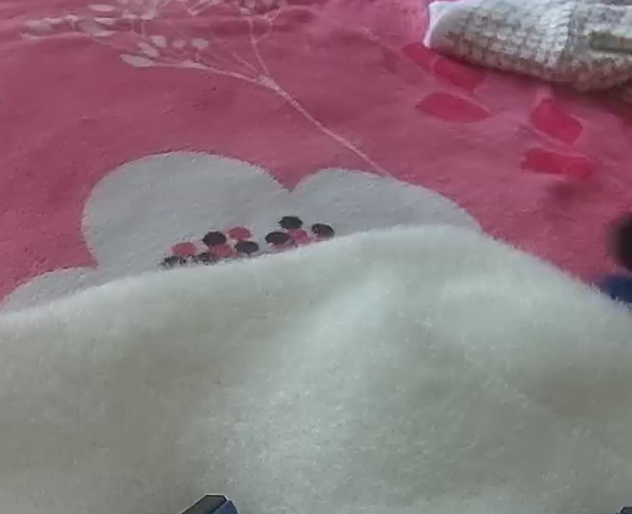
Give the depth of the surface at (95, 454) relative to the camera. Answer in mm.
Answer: ~148 mm.
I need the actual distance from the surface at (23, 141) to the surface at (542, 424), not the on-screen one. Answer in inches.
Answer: ~12.0 in.
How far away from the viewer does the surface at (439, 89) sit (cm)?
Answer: ~47.8 cm.
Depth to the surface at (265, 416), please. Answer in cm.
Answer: ~16.1 cm.
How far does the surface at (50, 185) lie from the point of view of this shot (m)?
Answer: ~0.327 m.
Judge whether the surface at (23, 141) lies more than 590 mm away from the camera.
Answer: No.
